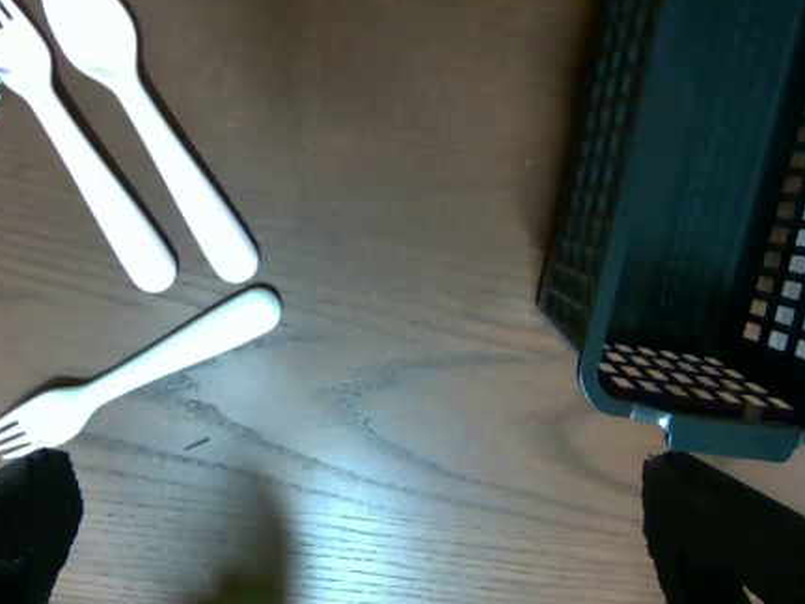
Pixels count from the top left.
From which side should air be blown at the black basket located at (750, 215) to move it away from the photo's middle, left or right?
left

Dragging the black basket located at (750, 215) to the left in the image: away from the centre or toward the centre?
toward the centre

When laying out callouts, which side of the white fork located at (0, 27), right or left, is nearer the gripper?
right

